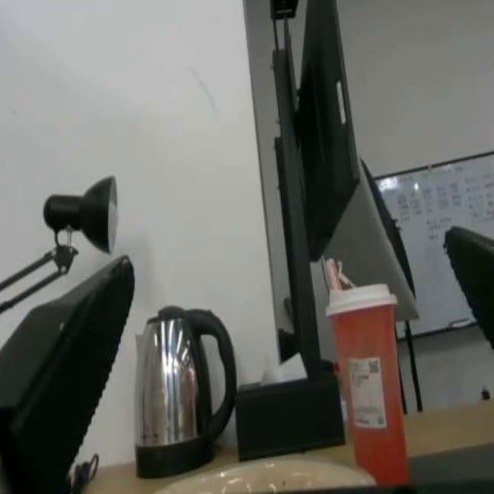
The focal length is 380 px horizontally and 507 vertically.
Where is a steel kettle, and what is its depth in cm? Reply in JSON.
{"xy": [177, 425], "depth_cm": 72.2}
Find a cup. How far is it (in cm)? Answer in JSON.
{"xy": [360, 313], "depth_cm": 45.5}
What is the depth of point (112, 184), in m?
0.756
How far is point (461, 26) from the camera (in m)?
3.098
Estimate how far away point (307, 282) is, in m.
1.030
